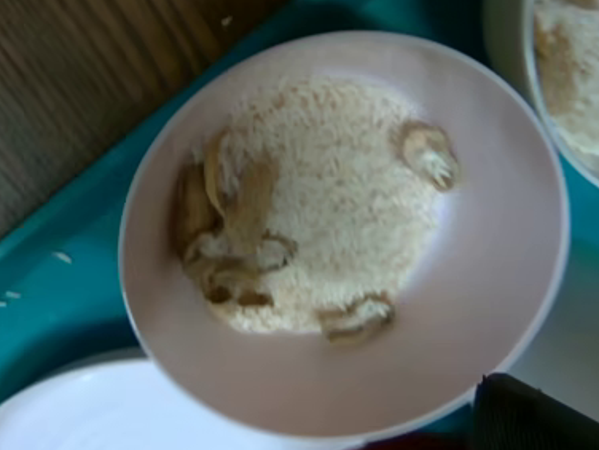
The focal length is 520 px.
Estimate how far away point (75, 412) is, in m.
0.20
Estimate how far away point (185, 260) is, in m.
0.17
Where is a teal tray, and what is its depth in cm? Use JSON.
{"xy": [27, 313], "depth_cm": 19.5}
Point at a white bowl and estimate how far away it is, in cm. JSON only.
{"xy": [300, 386], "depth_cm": 17.2}
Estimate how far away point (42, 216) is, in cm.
17.9
